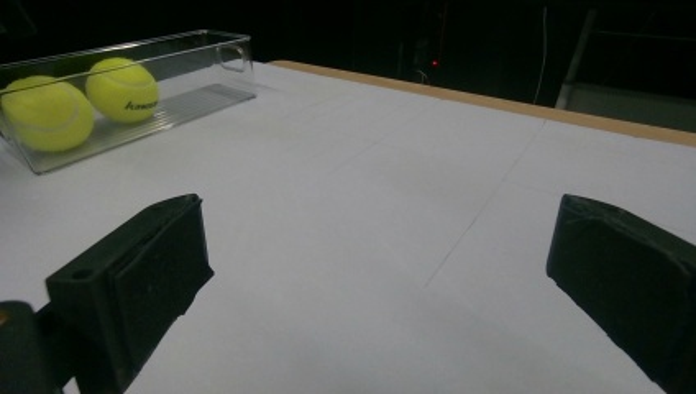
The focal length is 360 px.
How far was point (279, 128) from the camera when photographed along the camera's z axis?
1.226 feet

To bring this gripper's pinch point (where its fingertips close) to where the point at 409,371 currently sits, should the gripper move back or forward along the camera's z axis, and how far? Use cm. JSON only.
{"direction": "forward", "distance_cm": 4.2}

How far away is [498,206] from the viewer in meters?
0.254

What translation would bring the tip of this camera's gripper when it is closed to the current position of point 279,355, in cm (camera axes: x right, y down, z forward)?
(-3.9, 6.6, 4.9)

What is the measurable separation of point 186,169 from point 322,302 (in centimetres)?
18.9

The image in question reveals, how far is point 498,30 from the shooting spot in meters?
1.473

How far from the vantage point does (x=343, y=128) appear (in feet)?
1.217

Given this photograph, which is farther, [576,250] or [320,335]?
[320,335]

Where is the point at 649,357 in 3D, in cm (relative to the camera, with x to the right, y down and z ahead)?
(5.6, 2.9, 6.5)

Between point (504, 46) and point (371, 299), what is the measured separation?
1.582 metres

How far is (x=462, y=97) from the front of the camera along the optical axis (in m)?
0.470

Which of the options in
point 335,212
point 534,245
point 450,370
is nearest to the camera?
point 450,370

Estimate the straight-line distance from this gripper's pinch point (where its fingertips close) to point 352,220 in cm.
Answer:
13.0

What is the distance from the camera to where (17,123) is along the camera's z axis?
0.929 feet

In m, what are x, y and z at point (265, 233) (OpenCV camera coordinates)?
(-0.054, 0.024, 0.233)

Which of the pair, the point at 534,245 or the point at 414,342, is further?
the point at 534,245

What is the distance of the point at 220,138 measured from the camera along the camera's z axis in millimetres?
355

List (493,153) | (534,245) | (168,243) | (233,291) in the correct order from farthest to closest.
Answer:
(493,153) > (534,245) > (233,291) > (168,243)

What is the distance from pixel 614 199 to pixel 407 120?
0.654ft

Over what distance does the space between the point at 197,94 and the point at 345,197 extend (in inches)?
9.36

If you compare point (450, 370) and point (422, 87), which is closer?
point (450, 370)

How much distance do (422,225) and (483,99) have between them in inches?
11.93

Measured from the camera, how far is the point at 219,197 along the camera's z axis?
26.9 cm

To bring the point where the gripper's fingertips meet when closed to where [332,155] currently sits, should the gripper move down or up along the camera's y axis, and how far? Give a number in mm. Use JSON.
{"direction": "up", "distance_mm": 44}

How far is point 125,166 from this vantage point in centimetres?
31.2

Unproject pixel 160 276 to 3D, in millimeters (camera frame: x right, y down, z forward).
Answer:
(-37, 16, 70)

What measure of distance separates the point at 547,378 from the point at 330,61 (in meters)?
1.330
